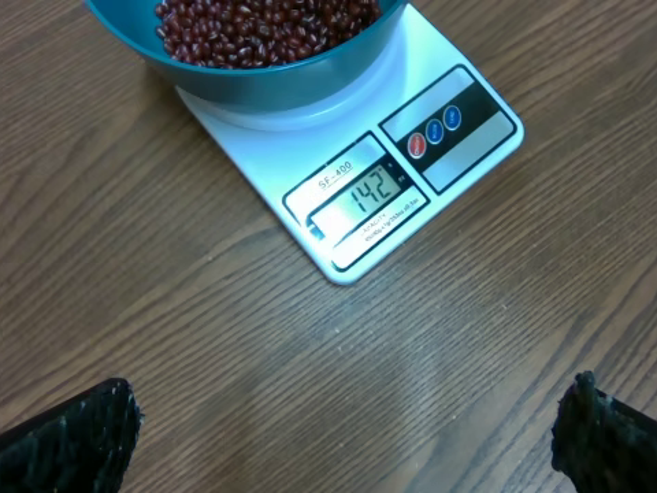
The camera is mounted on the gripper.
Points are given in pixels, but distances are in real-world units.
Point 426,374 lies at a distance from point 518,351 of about 2.1 inches.
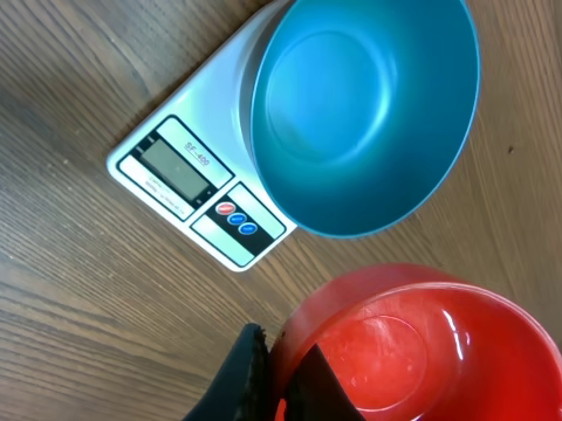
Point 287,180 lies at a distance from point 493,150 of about 12.1 inches.
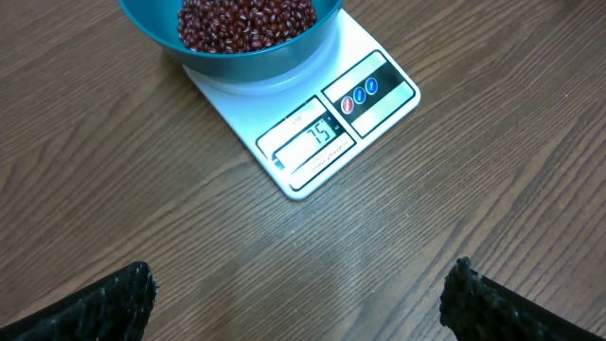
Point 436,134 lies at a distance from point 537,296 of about 6.0 inches.
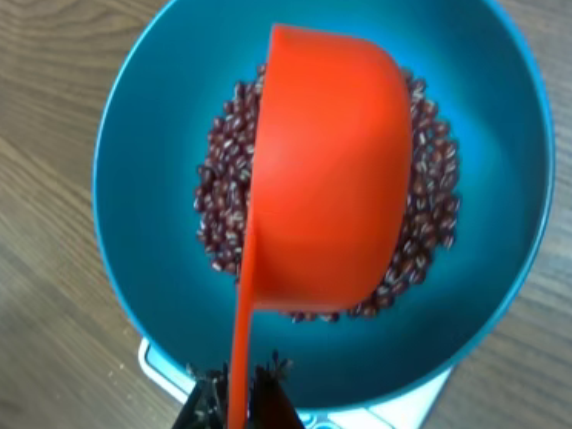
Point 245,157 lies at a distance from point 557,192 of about 5.6 inches.
